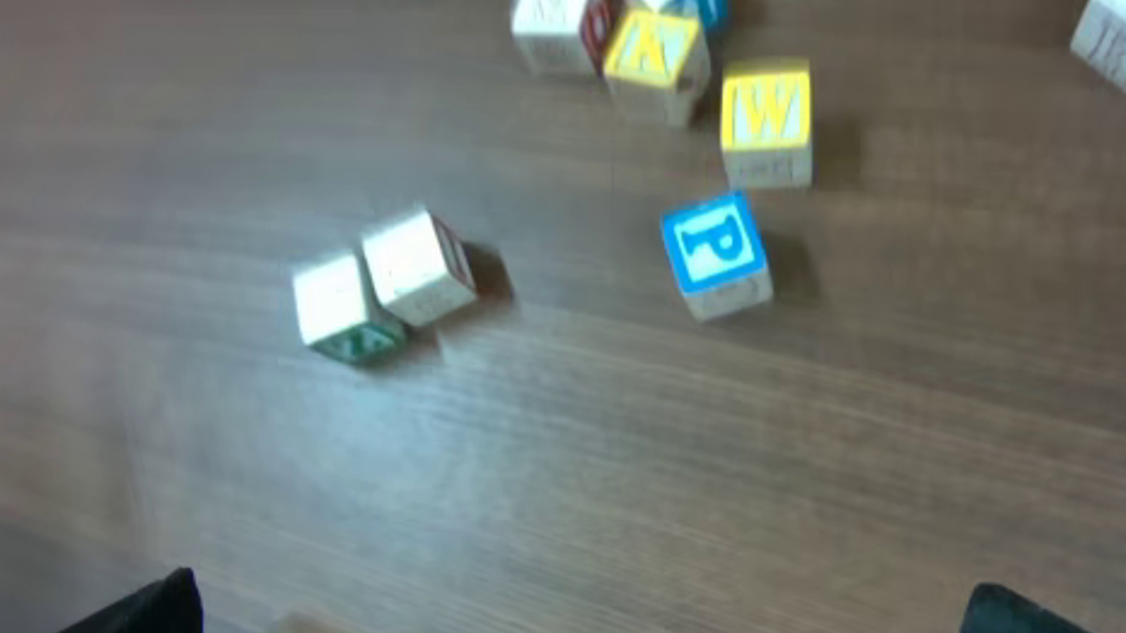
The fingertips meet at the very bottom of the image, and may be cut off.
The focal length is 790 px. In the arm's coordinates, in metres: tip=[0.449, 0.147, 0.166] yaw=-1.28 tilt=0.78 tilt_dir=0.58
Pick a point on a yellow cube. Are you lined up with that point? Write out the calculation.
Yellow cube: at (767, 90)
Where the gripper would land if lowered vertically: (728, 599)
Error right in the image ~ 0.025 m
Error up in the image ~ 0.169 m
Image right, in the arm's axes = (cos(yaw), sin(yaw)) = (cos(-1.28), sin(-1.28)) = (0.287, -0.958)
Image up, in the arm's axes = (-sin(yaw), cos(yaw)) = (0.958, 0.287)
Move = error right * image right + error up * image up = 0.025 * (0.287, -0.958) + 0.169 * (0.958, 0.287) = (0.169, 0.025) m
Target = tip + move = (0.449, 0.147) + (0.169, 0.025) = (0.618, 0.172) m
Distance to move = sqrt(0.169**2 + 0.025**2) = 0.171 m
Lined up (within 0.02 m)? 0.171 >= 0.02, so no
